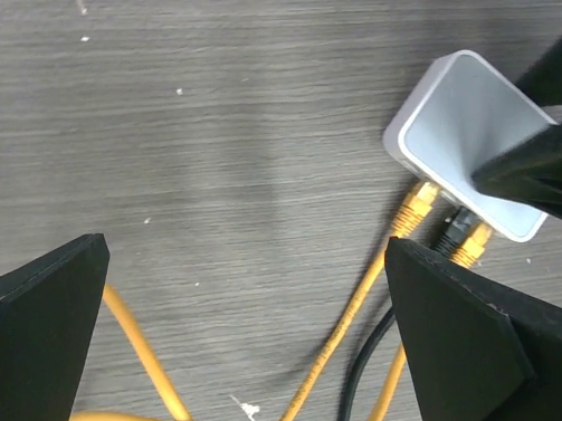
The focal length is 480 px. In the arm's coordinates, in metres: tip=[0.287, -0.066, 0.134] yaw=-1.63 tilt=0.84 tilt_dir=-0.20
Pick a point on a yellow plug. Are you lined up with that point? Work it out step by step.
Yellow plug: pixel (475, 244)
Going straight down, the gripper lands at: (213, 209)
Error right in the image ~ 0.153 m
Error up in the image ~ -0.021 m
Image right, in the arm's axes = (cos(yaw), sin(yaw)) = (cos(-1.63), sin(-1.63)) = (-0.059, -0.998)
Image up, in the arm's axes = (-sin(yaw), cos(yaw)) = (0.998, -0.059)
Move = error right * image right + error up * image up = 0.153 * (-0.059, -0.998) + (-0.021) * (0.998, -0.059) = (-0.030, -0.151) m
New position = tip + move = (0.287, -0.066) + (-0.030, -0.151) = (0.257, -0.217) m
Length of the move = sqrt((-0.030)**2 + (-0.151)**2) = 0.154 m
Lined up (within 0.02 m)? 0.154 >= 0.02, so no
